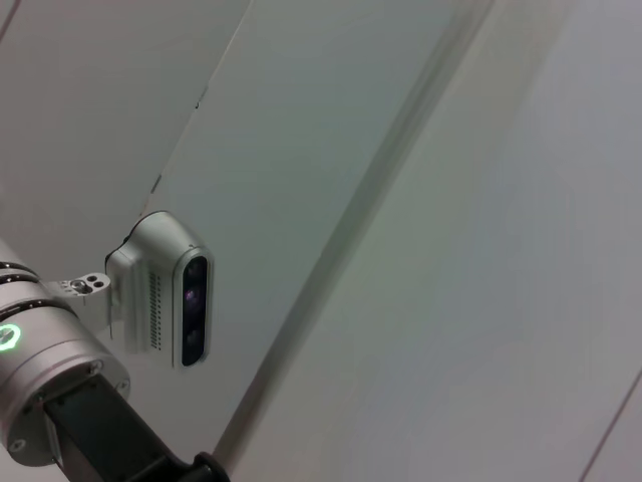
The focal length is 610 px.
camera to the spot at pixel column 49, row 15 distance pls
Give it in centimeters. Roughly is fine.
110 centimeters.

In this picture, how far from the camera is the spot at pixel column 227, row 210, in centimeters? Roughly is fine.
101 centimeters.

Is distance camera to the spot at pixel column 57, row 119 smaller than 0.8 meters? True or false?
False.

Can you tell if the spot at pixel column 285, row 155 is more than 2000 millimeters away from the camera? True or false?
False.

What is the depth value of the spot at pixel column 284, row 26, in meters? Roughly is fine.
0.98 meters.

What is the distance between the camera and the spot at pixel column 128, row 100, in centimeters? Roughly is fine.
114 centimeters.

